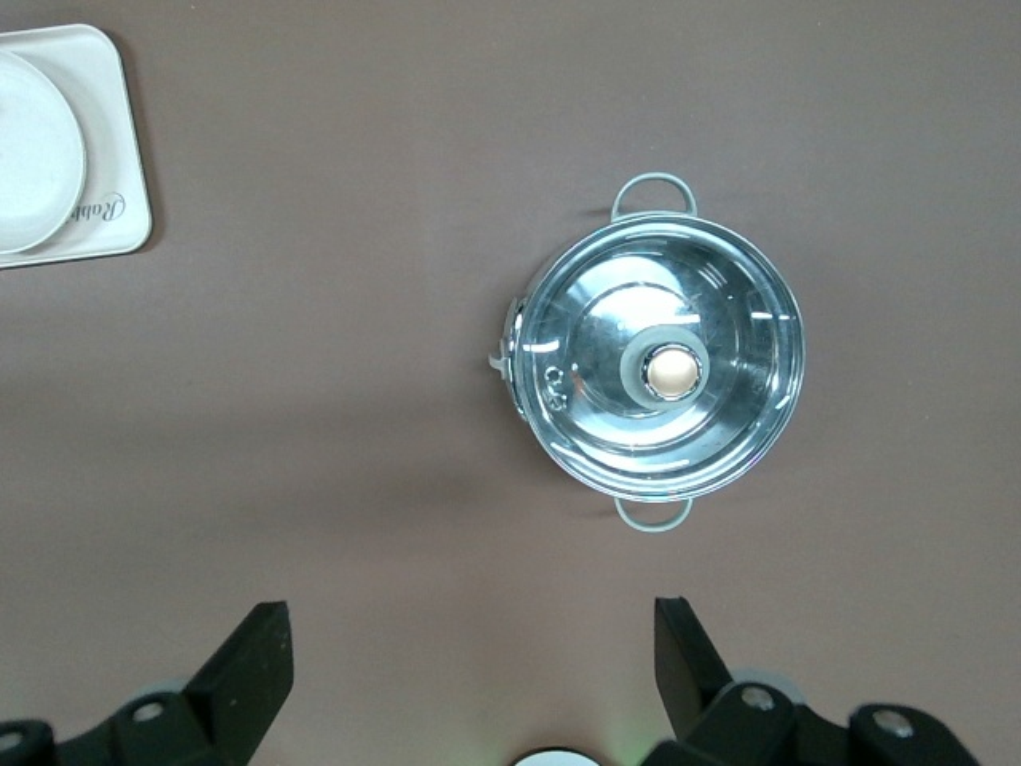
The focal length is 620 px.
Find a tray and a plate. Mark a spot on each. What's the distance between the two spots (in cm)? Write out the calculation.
Tray: at (117, 214), depth ≈ 62.9 cm
Plate: at (27, 158), depth ≈ 62.4 cm
Offset across the image ≈ 10.3 cm
Depth offset = 62.9 − 62.4 = 0.5 cm
Straight-line distance = √(offset across the image² + depth offset²) = √(10.3² + 0.5²) = 10.3 cm
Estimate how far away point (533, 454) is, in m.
0.661
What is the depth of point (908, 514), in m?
0.657
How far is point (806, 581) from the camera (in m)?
0.671
